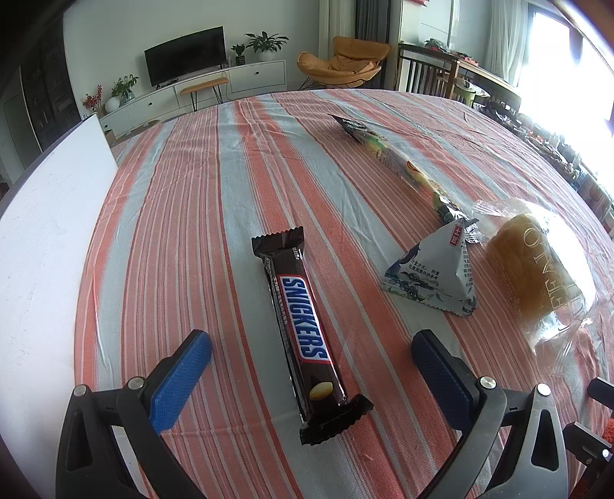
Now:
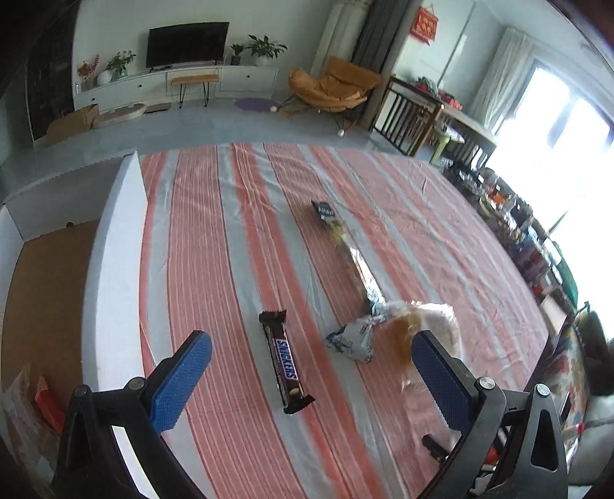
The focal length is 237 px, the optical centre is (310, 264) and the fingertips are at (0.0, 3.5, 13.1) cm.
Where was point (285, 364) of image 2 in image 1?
[299, 326]
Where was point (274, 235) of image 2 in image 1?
[287, 154]
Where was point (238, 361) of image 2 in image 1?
[217, 340]
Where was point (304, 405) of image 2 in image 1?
[347, 424]
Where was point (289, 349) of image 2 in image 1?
[309, 296]
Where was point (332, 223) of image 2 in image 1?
[365, 132]
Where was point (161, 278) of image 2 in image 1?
[129, 229]
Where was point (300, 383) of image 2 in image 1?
[336, 370]
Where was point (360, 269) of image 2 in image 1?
[420, 171]
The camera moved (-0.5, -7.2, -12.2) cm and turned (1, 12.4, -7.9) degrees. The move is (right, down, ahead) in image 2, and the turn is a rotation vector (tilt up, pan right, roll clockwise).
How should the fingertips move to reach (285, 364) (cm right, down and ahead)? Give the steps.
Same point in image 1: (299, 326)
Lens distortion: small
Without the rotation = (299, 326) rotated by (-1, -12.4, 7.9) degrees = (237, 327)
Parallax in x = 237 − 285 = -48 px
Pixels from centre = 237 − 310 = -73 px
Depth = (focal length × move right − pixels from centre × move ahead) / parallax = (237 × (-0.5) − (-73) × (-12.2)) / (-48) = (-118.5 − 890.6) / (-48) = -1009.1 / (-48) = 21.0 cm
Right of the camera ≈ -2.4 cm
Down from the camera ≈ 9.5 cm
Offset = (right, down, depth) − fingertips = (-2.4, 9.5, 21.0) − (0.0, 3.5, 13.1) = (-2.4, 6.0, 7.9) cm
Between the fingers? no
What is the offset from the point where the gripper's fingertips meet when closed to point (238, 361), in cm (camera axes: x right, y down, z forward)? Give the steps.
Same point in image 1: (217, 340)
Lens distortion: small
Without the rotation = (217, 340) rotated by (-1, -12.4, 7.9) degrees = (139, 335)
Parallax in x = 139 − 238 = -99 px
Pixels from centre = 139 − 310 = -171 px
Depth = (focal length × move right − pixels from centre × move ahead) / parallax = (237 × (-0.5) − (-171) × (-12.2)) / (-99) = (-118.5 − 2086.2) / (-99) = -2204.7 / (-99) = 22.3 cm
Right of the camera ≈ -7.4 cm
Down from the camera ≈ 10.0 cm
Offset = (right, down, depth) − fingertips = (-7.4, 10.0, 22.3) − (0.0, 3.5, 13.1) = (-7.4, 6.5, 9.2) cm
Between the fingers? no
